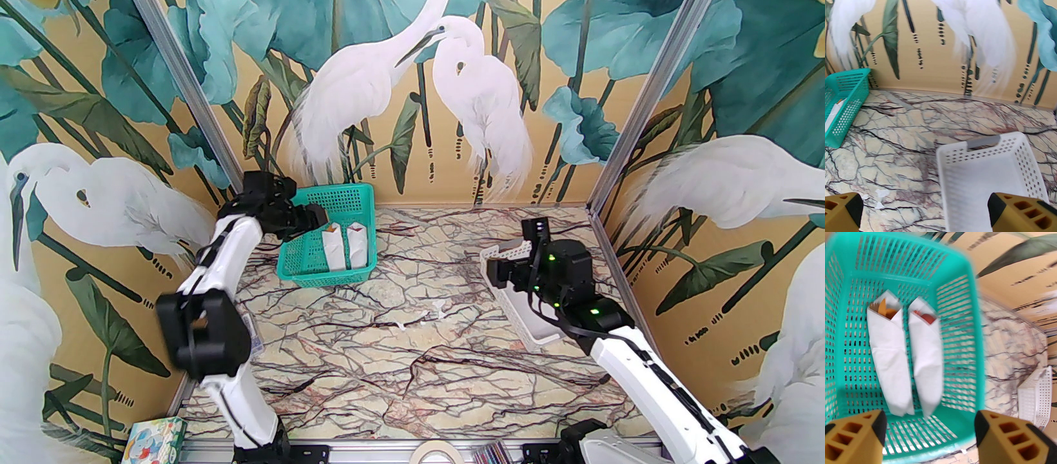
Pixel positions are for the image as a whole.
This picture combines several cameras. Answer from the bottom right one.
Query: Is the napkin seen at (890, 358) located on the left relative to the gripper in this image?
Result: yes
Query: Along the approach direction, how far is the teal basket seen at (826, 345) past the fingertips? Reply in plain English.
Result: The fingertips would draw even with the teal basket seen at (826, 345) after a forward move of 0.102 m.
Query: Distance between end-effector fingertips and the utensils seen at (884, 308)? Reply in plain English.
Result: Distance from the claw tips to the utensils seen at (884, 308) is estimated at 0.203 m.
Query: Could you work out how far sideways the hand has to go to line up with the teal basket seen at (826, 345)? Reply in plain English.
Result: Measured left/right from the fingertips, the teal basket seen at (826, 345) sits 0.141 m left.
